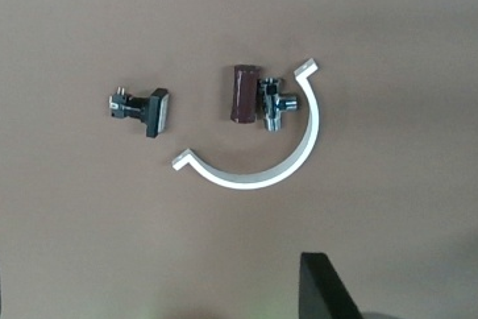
<question>what's the side-to-side gap from the fingers to the white curved clip</question>
<answer>0.105 m to the right</answer>
